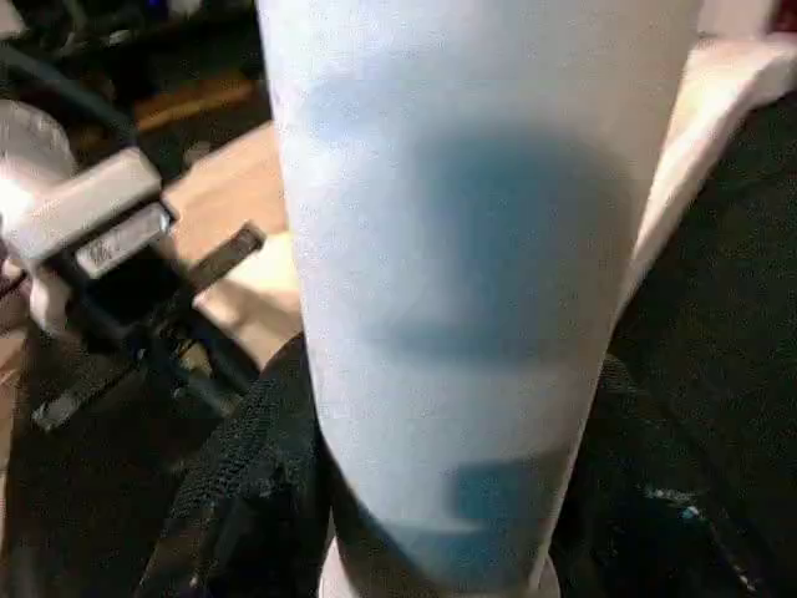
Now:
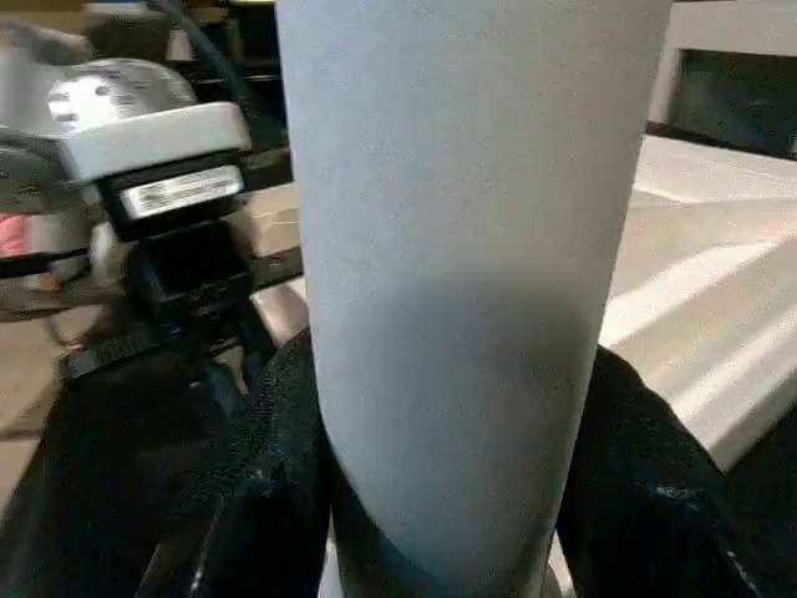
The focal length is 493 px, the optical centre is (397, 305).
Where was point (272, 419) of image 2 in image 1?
on the gripper
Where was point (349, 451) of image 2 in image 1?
on the gripper
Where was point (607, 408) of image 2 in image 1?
on the gripper
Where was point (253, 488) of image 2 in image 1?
on the gripper
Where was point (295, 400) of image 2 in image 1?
on the gripper
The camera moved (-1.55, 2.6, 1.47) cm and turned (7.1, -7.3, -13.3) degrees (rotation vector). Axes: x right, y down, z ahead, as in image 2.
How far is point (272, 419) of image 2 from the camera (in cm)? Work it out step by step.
In image 1: it moves with the camera, so can't triangulate
Estimated depth ≈ 6.8 cm
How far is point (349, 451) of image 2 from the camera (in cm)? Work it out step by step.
In image 1: it moves with the camera, so can't triangulate
Estimated depth ≈ 6.7 cm
